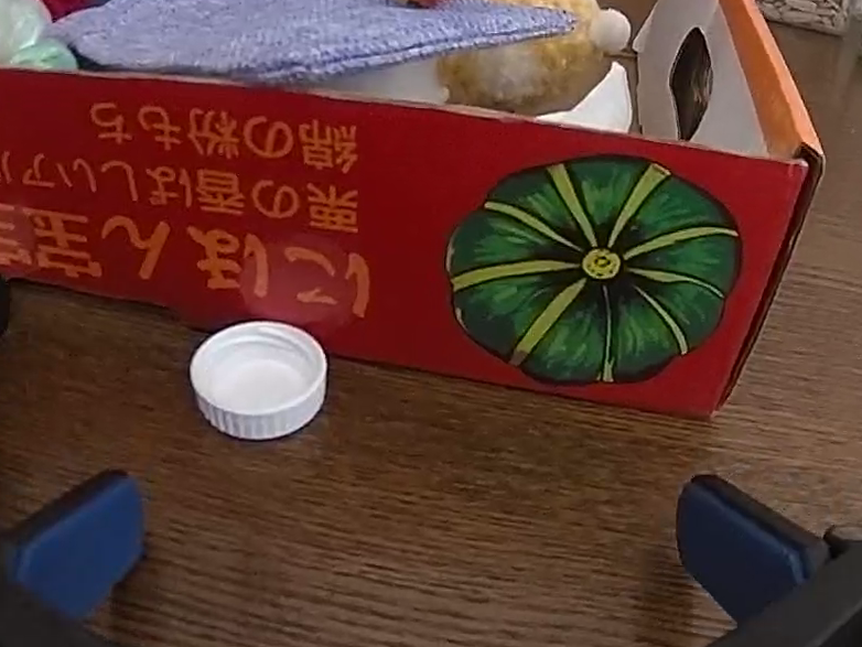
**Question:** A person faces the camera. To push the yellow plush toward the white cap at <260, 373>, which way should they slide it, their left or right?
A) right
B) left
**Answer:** A) right

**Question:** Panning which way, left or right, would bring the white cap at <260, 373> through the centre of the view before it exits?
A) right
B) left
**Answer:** B) left

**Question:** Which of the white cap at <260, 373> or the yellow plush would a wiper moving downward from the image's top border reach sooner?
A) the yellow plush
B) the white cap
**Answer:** A) the yellow plush

